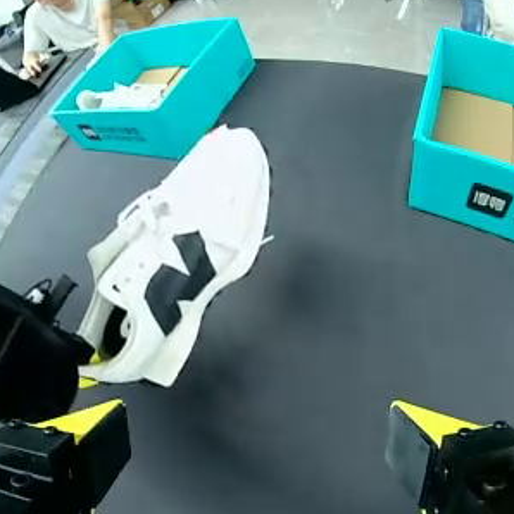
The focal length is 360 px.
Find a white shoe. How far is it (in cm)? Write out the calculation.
Position in the image: (185, 240)
Edges: (120, 221), (220, 289)
Apparent span = √((220 − 120)² + (289 − 221)²) = 121 px
Real span ≈ 11.4 cm
Depth = focal length × real span / apparent span = 360 × 11.4 / 121 = 33.9 cm
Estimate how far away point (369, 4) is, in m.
2.026
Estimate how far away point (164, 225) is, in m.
0.309
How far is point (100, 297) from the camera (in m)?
0.302
